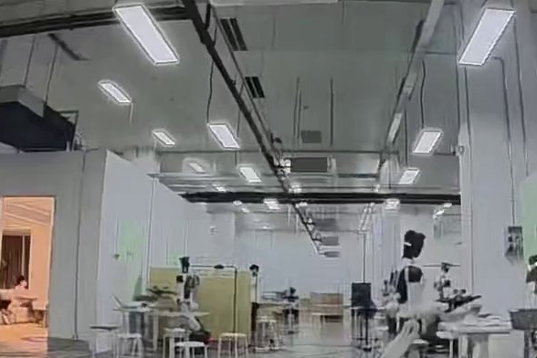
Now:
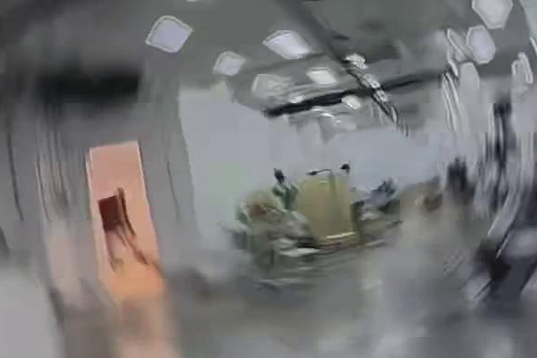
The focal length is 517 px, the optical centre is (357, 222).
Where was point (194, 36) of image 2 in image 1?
[134, 104]
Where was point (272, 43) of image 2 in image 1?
[210, 129]
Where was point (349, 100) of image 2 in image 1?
[269, 202]
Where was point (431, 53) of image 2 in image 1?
[359, 174]
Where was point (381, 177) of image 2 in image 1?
[285, 283]
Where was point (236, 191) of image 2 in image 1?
[140, 268]
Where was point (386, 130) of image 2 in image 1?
[299, 238]
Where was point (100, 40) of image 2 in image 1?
[45, 83]
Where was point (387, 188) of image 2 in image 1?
[289, 295]
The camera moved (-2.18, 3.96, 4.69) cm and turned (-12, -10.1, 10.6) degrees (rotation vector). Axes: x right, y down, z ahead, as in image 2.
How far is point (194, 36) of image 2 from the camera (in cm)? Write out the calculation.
Same point in image 1: (134, 104)
Lens distortion: too large to triangulate
Depth ≈ 731.7 cm
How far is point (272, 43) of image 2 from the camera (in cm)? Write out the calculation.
Same point in image 1: (210, 129)
Lens distortion: too large to triangulate
Depth ≈ 747.7 cm
